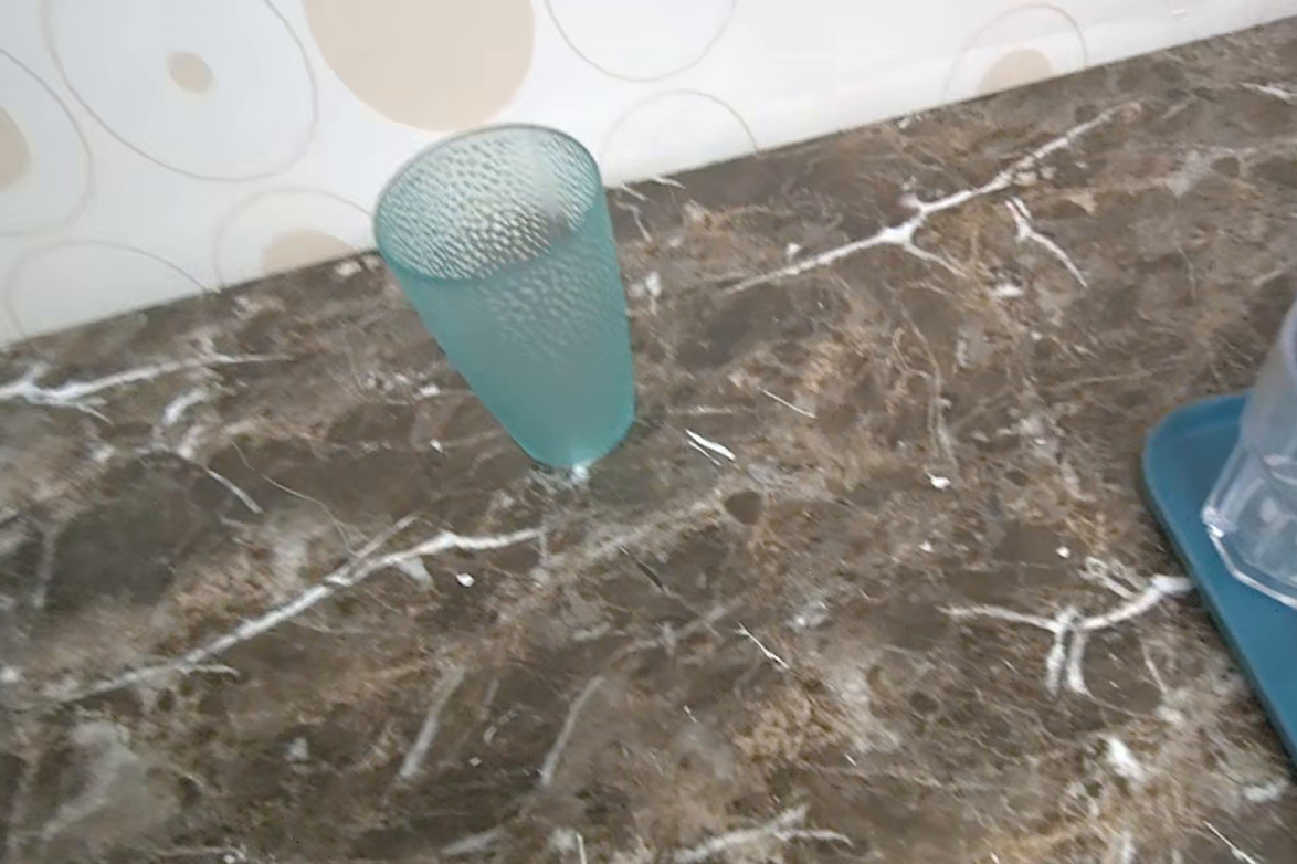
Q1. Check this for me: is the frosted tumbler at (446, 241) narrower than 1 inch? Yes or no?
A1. no

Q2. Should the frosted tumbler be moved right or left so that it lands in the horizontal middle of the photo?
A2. right

